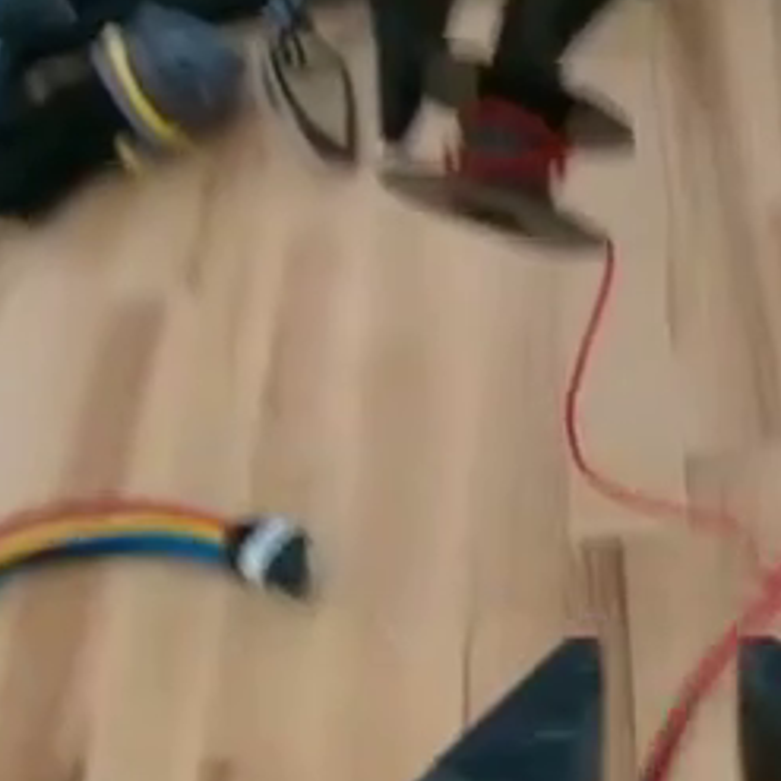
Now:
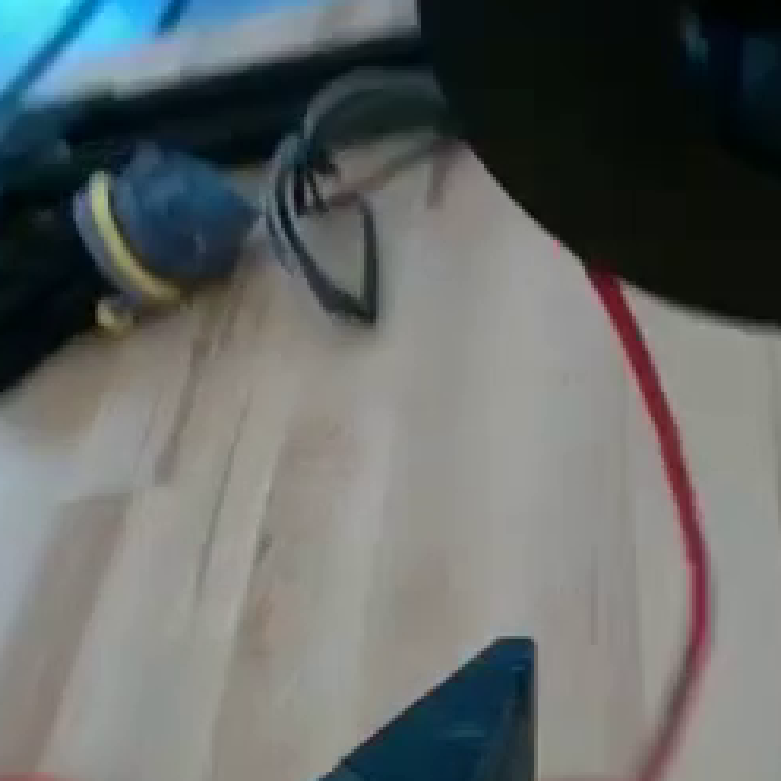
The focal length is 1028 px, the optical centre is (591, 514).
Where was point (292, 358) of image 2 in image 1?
[289, 189]
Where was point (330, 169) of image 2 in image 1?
[309, 28]
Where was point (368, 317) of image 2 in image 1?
[348, 156]
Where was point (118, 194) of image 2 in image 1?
[133, 49]
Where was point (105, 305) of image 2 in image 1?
[124, 145]
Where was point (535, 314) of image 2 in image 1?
hidden
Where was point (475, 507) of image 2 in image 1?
[441, 303]
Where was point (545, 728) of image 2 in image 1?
[494, 452]
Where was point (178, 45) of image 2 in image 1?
out of view
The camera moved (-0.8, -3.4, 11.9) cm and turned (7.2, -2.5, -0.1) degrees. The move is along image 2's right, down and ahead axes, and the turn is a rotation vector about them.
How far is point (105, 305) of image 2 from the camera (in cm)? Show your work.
Same point in image 1: (124, 145)
Lens distortion: small
Corrected for the turn = (124, 145) rotated by (-7.2, 2.5, 0.1) degrees = (193, 290)
Shift in x = 193 − 105 = 88 px
Pixels from centre = 193 − 591 = -398 px
Depth = (focal length × move right − pixels from centre × move ahead) ÷ shift = (1028 × (-0.8) − (-398) × 11.9) ÷ 88 = (-822.4 − (-4736.2)) ÷ 88 = 3913.8 ÷ 88 = 44.5 cm
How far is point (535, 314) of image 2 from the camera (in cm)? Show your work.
Same point in image 1: hidden, so can't triangulate
Depth by eye ≈ 40.4 cm
